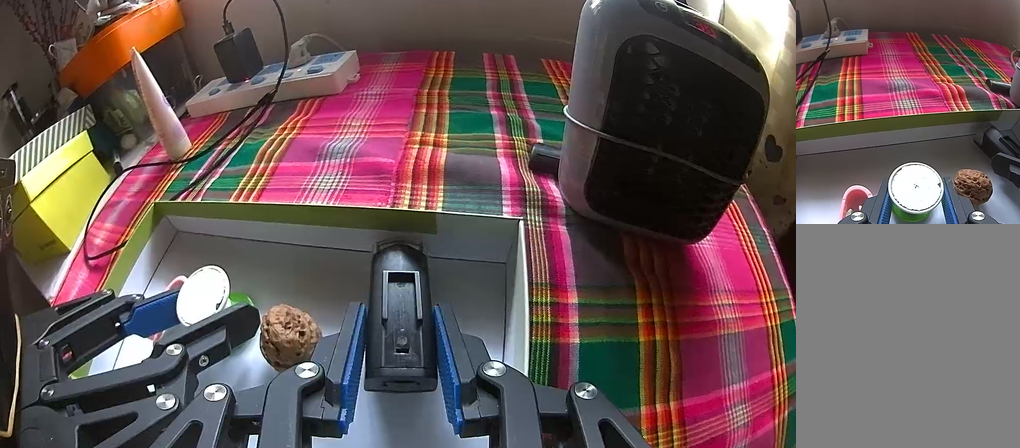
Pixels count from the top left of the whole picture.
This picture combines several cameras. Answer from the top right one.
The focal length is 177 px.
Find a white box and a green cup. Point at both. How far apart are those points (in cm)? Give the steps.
White box: at (870, 140), depth ≈ 14.6 cm
Green cup: at (914, 191), depth ≈ 10.3 cm
Gap across the image ≈ 4.8 cm
Depth gap = 14.6 − 10.3 = 4.3 cm
Distance = √(gap across the image² + depth gap²) = √(4.8² + 4.3²) = 6.4 cm
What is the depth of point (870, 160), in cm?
14.6
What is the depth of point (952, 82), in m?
0.24
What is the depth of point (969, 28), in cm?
43.4
